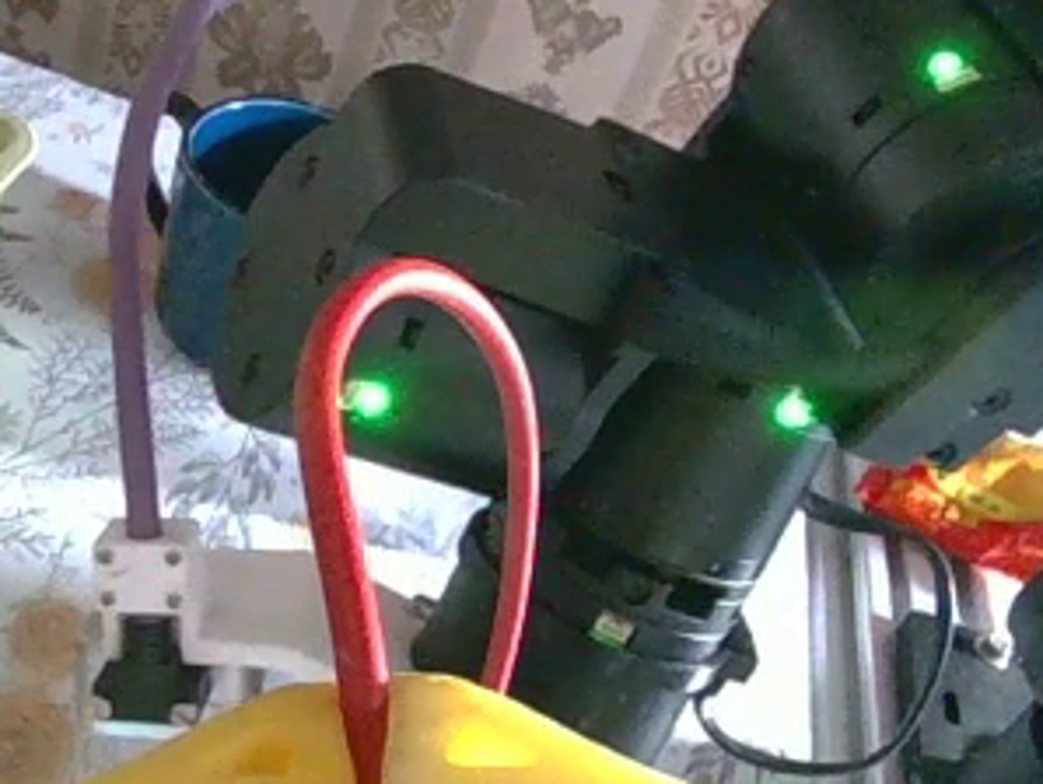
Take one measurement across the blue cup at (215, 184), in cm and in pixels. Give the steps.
True size ≈ 9.2 cm
Edges: (157, 305), (256, 100)
Apparent size = √((256 - 157)² + (305 - 100)²) = 228 px
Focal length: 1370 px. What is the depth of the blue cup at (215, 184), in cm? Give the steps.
Depth = focal length × true size / apparent size = 1370 × 9.2 / 228 = 55.3 cm
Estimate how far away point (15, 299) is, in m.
0.553
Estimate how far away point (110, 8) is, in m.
0.729
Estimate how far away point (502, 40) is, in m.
0.679
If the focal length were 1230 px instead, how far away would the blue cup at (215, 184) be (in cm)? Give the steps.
Depth = focal length × true size / apparent size = 1230 × 9.2 / 228 = 49.6 cm
